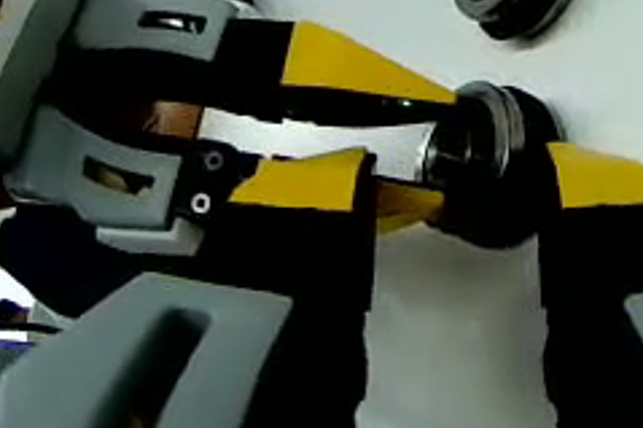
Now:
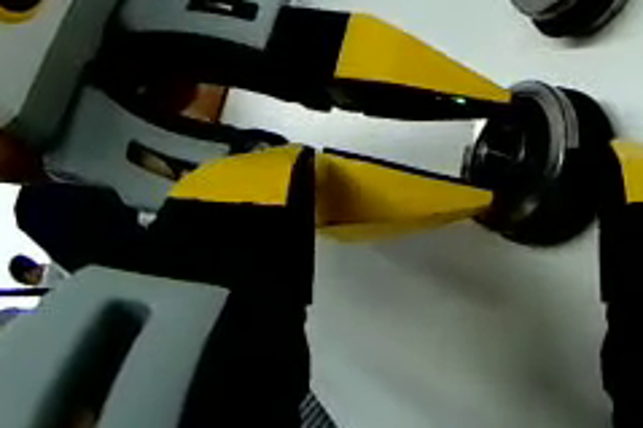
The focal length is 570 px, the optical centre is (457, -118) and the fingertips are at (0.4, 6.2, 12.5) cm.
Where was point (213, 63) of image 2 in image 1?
[165, 77]
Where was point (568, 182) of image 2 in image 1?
[513, 183]
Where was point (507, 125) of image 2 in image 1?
[454, 126]
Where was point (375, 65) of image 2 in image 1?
[319, 72]
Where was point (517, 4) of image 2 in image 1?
[462, 7]
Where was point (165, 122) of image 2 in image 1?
[121, 138]
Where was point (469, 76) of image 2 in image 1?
[415, 79]
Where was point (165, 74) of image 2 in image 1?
[118, 90]
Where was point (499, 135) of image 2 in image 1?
[448, 138]
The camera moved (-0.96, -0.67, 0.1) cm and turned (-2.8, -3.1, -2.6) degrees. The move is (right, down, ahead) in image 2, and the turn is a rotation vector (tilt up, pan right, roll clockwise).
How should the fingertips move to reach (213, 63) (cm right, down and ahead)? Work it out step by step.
Match in image 1: (165, 77)
Lens distortion: too large to triangulate
Depth ≈ 15.3 cm
Right of the camera ≈ -7.3 cm
Down from the camera ≈ 5.4 cm
From the fingertips = (right, down, depth) - fingertips = (-7.3, 5.4, 15.3) - (0.4, 6.2, 12.5) = (-7.7, -0.8, 2.8) cm
Is that point where the fingertips would close? no
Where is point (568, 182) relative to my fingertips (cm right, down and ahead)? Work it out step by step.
Match in image 1: (513, 183)
Lens distortion: too large to triangulate
Depth ≈ 11.5 cm
Right of the camera ≈ 2.5 cm
Down from the camera ≈ 6.8 cm
From the fingertips = (right, down, depth) - fingertips = (2.5, 6.8, 11.5) - (0.4, 6.2, 12.5) = (2.1, 0.6, -1.0) cm
Is that point where the fingertips would close? maybe
